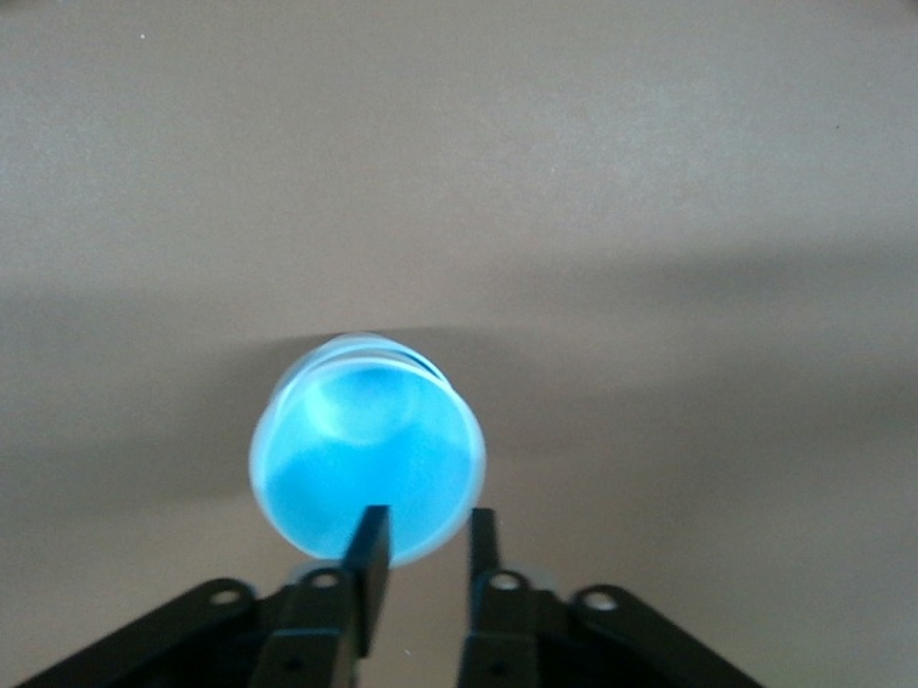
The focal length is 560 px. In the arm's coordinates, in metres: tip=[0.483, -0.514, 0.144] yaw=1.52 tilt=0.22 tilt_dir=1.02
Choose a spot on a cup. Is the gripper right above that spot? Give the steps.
Cup: at (359, 452)
Where the gripper would land: (398, 434)
Gap right in the image ≈ -0.020 m
Gap up in the image ≈ -0.007 m
Image right, in the arm's axes = (cos(yaw), sin(yaw)) = (cos(1.52), sin(1.52)) = (0.051, 0.999)
Image up, in the arm's axes = (-sin(yaw), cos(yaw)) = (-0.999, 0.051)
Move = gap right · image right + gap up · image up = -0.020 · (0.051, 0.999) + (-0.007) · (-0.999, 0.051) = (0.006, -0.020) m
Target = tip + move = (0.483, -0.514) + (0.006, -0.020) = (0.489, -0.534) m
Length of the move = √(0.006² + (-0.020)²) = 0.021 m
Lined up (within 0.02 m)? 0.021 ≥ 0.02, so no
